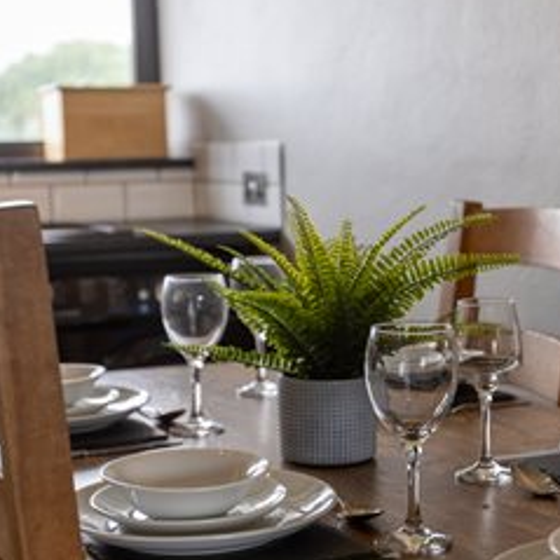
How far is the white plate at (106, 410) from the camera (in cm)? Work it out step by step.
Opposite edges: (67, 426), (148, 392)
Actual size across the line of sight ≈ 10.6 cm
Size in the image = √((148 − 67)² + (426 − 392)²) = 88 px
Focal length ≈ 1340 px
Distance from the camera = focal length × actual size ÷ size in the image = 1340 × 10.6 ÷ 88 = 161.4 cm
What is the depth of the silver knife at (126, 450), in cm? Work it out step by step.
Opposite edges: (70, 451), (182, 444)
Actual size across the line of sight ≈ 12.9 cm
Size in the image = √((182 − 70)² + (451 − 444)²) = 112 px
Distance from the camera = focal length × actual size ÷ size in the image = 1340 × 12.9 ÷ 112 = 154.3 cm
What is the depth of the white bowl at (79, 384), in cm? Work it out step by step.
Opposite edges: (59, 370), (105, 370)
Actual size across the line of sight ≈ 6.0 cm
Size in the image = 105 − 59 = 46 px
Distance from the camera = focal length × actual size ÷ size in the image = 1340 × 6.0 ÷ 46 = 174.8 cm
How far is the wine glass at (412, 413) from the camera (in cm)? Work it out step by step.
Opposite edges: (411, 322), (411, 555)
Actual size across the line of sight ≈ 20.2 cm
Size in the image = 555 − 322 = 233 px
Distance from the camera = focal length × actual size ÷ size in the image = 1340 × 20.2 ÷ 233 = 116.2 cm
